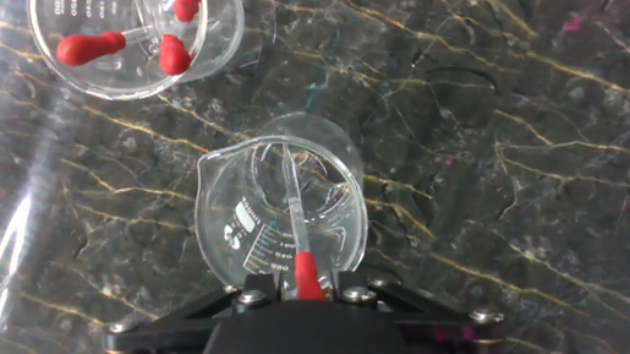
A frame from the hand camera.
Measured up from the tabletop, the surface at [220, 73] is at 0.0 centimeters.
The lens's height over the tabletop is 35.9 centimeters.
